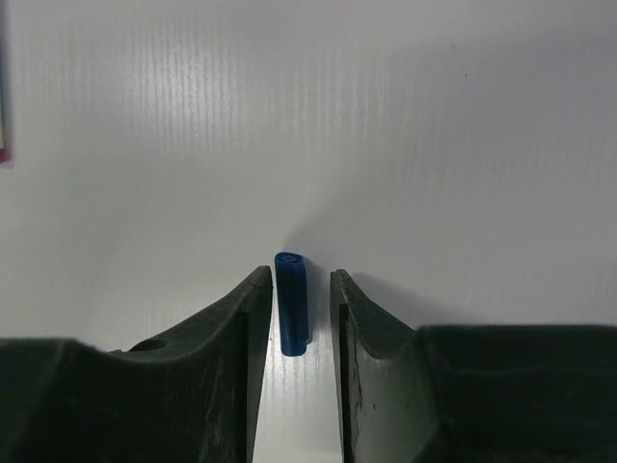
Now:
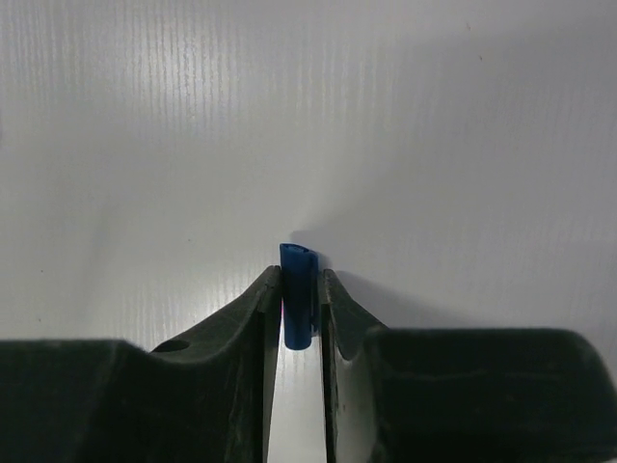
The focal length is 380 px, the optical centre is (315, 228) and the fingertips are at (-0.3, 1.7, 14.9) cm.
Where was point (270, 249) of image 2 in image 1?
[264, 256]
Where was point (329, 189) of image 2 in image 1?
[322, 199]
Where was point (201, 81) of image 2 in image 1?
[204, 101]
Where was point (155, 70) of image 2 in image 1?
[161, 91]
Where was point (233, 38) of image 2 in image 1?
[234, 59]
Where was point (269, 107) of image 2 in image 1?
[267, 124]
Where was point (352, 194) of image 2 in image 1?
[344, 204]
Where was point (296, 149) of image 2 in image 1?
[292, 163]
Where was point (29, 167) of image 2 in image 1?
[40, 185]
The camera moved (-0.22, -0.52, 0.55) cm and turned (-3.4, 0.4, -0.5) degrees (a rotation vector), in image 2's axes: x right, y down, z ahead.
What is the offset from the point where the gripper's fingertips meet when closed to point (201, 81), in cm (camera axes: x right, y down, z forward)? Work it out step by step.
Match in image 1: (204, 101)
Lens distortion: small
With the camera's turn undone = (204, 101) rotated by (3.4, -0.4, 0.5) degrees = (200, 74)
Shift in y = 74 - 81 = -7 px, too small to triangulate
Depth by eye ≈ 15.0 cm
Right of the camera = (x - centre x) · depth / focal length = (201 - 315) · 15.0 / 380 = -4.5 cm
Down from the camera = (y - centre y) · depth / focal length = (81 - 228) · 15.0 / 380 = -5.8 cm
From the fingertips = (right, down, depth) - fingertips = (-4.5, -5.8, 15.0) - (-0.3, 1.7, 14.9) = (-4.2, -7.5, 0.1) cm
Is that point where the fingertips would close? no
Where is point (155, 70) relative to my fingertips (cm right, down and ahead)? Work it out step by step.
Match in image 1: (161, 91)
Lens distortion: small
With the camera's turn undone = (161, 91) rotated by (3.4, -0.4, 0.5) degrees = (156, 63)
Shift in y = 63 - 70 = -7 px, too small to triangulate
Depth by eye ≈ 15.4 cm
Right of the camera ≈ -6.6 cm
Down from the camera ≈ -6.5 cm
From the fingertips = (right, down, depth) - fingertips = (-6.6, -6.5, 15.4) - (-0.3, 1.7, 14.9) = (-6.3, -8.2, 0.5) cm
Is that point where the fingertips would close? no
